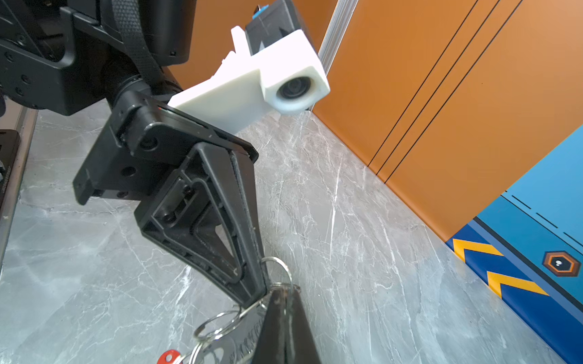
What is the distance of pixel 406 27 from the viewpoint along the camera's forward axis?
593mm

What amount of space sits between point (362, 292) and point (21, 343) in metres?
0.389

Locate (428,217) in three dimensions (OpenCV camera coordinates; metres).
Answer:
(0.358, 0.084, 0.614)

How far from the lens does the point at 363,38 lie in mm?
690

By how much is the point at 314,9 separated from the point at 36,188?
75.5 centimetres

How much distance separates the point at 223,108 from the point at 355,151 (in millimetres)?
682

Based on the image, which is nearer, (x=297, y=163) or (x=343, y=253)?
(x=343, y=253)

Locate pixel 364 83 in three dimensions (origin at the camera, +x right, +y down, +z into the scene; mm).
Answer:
(227, -289, 709)

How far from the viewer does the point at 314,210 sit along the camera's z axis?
0.467 metres

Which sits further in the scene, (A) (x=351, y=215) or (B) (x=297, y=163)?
(B) (x=297, y=163)

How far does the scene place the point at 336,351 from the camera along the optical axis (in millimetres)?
296

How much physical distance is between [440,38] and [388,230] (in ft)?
1.460

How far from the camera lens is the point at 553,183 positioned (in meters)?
0.438

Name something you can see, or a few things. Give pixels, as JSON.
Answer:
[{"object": "red tag", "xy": [168, 361]}]

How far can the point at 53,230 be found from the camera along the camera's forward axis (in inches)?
10.58

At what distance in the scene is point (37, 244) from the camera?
0.253m

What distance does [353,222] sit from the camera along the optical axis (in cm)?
48.4

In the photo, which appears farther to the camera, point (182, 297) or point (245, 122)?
point (182, 297)
